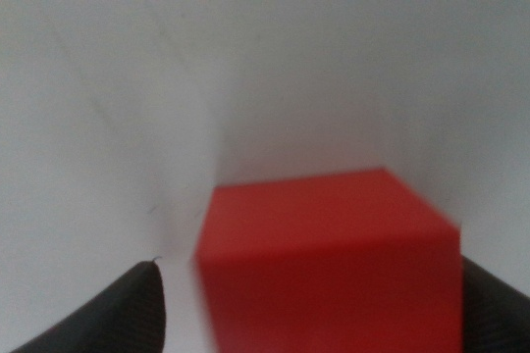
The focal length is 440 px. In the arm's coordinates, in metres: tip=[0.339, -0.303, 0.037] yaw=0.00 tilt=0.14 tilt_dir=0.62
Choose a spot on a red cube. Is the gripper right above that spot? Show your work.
Red cube: at (329, 260)
Going straight down, the gripper lands at: (299, 292)
Gap right in the picture ~ 0.004 m
Gap up in the picture ~ 0.019 m
Picture right, in the arm's axes = (cos(yaw), sin(yaw)) = (cos(0.00), sin(0.00)) = (1.000, 0.000)
Picture up, in the arm's axes = (-sin(yaw), cos(yaw)) = (0.000, 1.000)
Move = gap right * picture right + gap up * picture up = 0.004 * (1.000, 0.000) + 0.019 * (0.000, 1.000) = (0.004, 0.019) m
New position = tip + move = (0.339, -0.303) + (0.004, 0.019) = (0.343, -0.284) m
Length of the move = sqrt(0.004**2 + 0.019**2) = 0.019 m
Lined up (within 0.02 m)? 0.019 < 0.02, so yes
